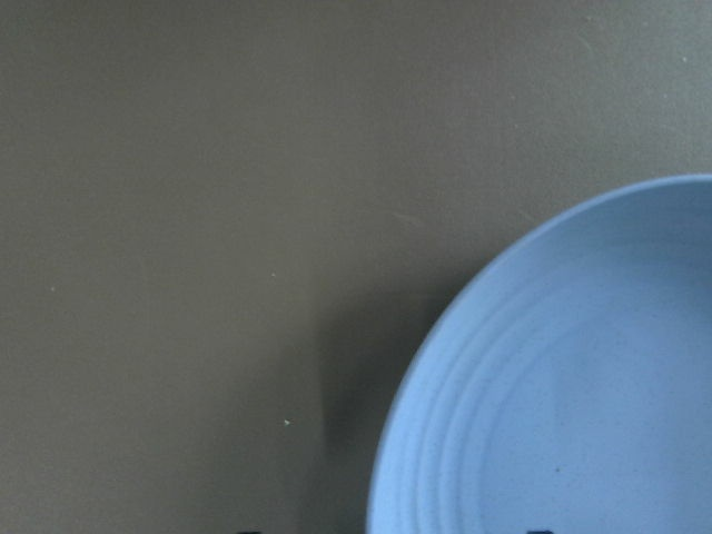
(1) What's the range from the camera to the blue plate at pixel (579, 389)? Tell me briefly.
Solution: The distance between the lens and the blue plate at pixel (579, 389) is 191 mm.
(2) What's the range from the camera to the spot at pixel (240, 319)? Tell me briefly.
Solution: The distance between the lens and the spot at pixel (240, 319) is 178 mm.
(3) What's the range from the camera to the spot at pixel (448, 56)? Tell me briefly.
Solution: The distance between the lens and the spot at pixel (448, 56) is 183 mm.
(4) What's the range from the camera to the spot at pixel (364, 455)? Tell me briefly.
Solution: The distance between the lens and the spot at pixel (364, 455) is 186 mm.
